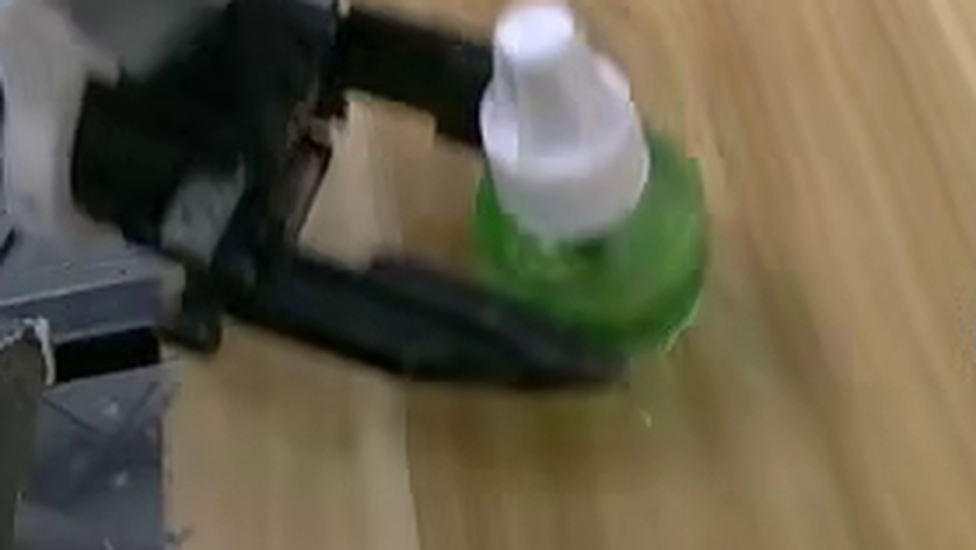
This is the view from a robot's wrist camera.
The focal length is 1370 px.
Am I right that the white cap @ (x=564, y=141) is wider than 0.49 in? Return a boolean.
True

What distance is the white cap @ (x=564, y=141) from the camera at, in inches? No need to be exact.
Approximately 10 in.

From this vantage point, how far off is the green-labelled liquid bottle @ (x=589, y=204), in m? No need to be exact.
It's about 0.27 m away.

